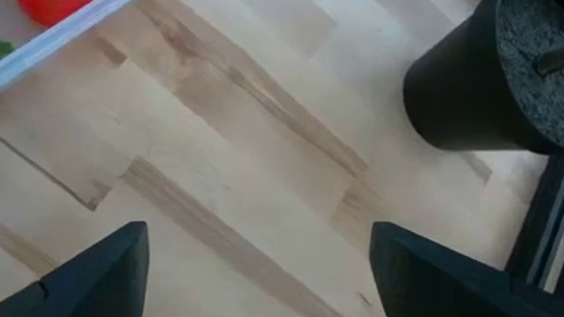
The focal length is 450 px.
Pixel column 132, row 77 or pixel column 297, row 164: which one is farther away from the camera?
pixel column 297, row 164
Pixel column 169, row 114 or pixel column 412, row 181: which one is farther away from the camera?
pixel column 412, row 181
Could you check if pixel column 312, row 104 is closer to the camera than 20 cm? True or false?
False.
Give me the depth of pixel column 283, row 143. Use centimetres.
31.2
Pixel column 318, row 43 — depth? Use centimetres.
34.1
